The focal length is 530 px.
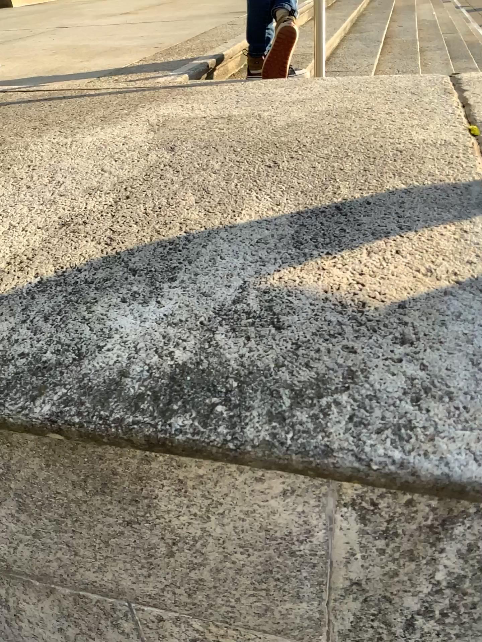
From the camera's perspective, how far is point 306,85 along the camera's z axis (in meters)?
1.49

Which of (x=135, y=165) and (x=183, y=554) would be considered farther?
(x=135, y=165)

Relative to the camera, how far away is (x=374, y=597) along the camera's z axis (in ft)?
2.29

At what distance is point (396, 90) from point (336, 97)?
0.16m

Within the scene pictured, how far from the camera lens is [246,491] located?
633 millimetres

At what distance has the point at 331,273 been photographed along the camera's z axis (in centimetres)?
60

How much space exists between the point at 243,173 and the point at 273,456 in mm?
569

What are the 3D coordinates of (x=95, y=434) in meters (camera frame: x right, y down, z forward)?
(-0.12, 0.10, 0.46)

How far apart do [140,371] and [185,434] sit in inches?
3.5

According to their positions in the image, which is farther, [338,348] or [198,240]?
[198,240]

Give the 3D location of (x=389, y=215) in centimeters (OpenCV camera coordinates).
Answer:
(20, -13, 71)

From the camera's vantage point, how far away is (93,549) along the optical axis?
0.82 metres

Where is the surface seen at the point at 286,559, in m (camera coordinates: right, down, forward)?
(0.06, 0.32, 0.70)

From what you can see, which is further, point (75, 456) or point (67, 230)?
point (67, 230)

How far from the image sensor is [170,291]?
1.98 feet

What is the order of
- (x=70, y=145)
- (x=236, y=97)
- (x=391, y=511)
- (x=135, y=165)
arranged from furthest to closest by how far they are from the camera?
(x=236, y=97)
(x=70, y=145)
(x=135, y=165)
(x=391, y=511)

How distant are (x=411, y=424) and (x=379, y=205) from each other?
0.40m

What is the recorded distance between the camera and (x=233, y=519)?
0.68 meters

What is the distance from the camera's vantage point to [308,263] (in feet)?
2.05

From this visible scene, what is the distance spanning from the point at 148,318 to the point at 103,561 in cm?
49

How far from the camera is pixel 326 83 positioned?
1.50 metres

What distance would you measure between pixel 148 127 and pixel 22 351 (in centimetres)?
76

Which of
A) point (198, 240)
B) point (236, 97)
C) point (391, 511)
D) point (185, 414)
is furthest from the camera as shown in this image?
point (236, 97)
